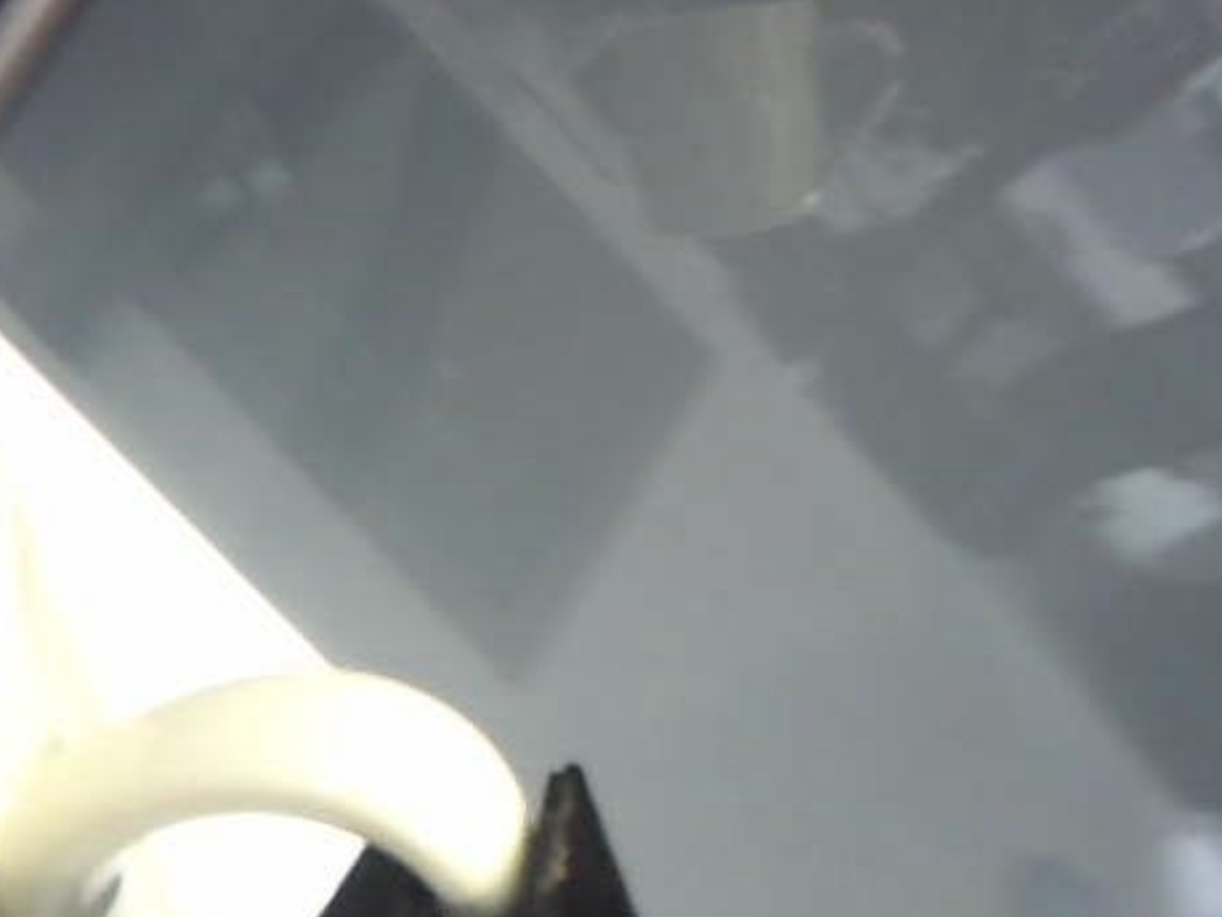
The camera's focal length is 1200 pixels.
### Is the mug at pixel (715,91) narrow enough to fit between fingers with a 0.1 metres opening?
yep

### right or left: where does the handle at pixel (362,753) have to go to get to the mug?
right

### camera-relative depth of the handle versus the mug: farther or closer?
closer

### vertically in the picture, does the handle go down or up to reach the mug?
up

